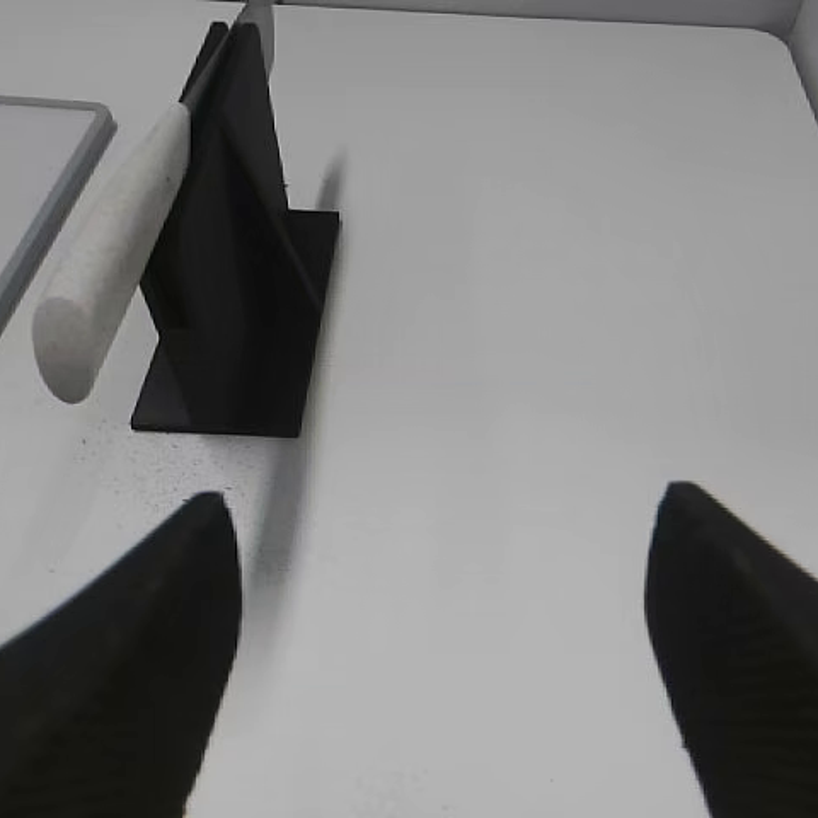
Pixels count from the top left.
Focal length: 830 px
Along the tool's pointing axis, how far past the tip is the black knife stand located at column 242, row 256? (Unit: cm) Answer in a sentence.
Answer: The black knife stand located at column 242, row 256 is 27.6 centimetres ahead.
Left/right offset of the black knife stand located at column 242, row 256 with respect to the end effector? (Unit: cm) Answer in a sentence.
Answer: That's 9.0 centimetres to the left.
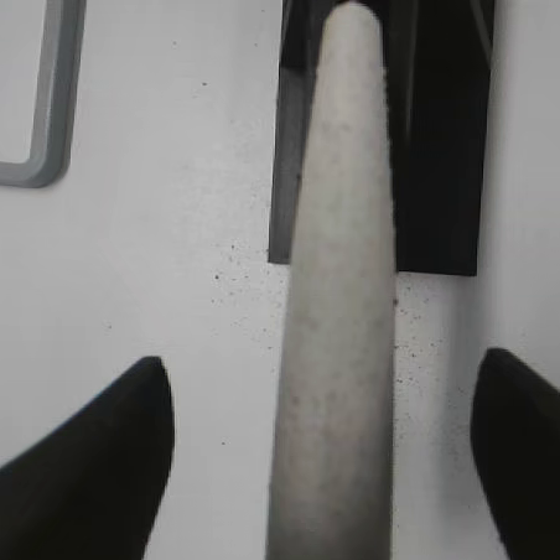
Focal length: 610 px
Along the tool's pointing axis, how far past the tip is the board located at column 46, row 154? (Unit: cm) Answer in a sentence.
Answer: The board located at column 46, row 154 is 13.9 centimetres ahead.
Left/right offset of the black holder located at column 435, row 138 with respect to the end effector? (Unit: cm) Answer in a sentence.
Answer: That's 4.3 centimetres to the right.
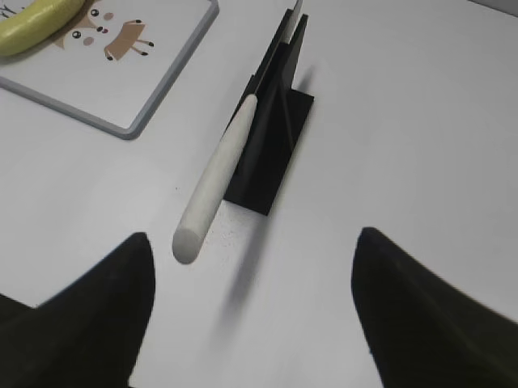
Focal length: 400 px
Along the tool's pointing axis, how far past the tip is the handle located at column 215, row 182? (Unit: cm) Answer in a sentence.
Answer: The handle located at column 215, row 182 is 13.3 centimetres ahead.
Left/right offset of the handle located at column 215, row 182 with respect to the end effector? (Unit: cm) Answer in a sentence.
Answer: That's 2.4 centimetres to the left.
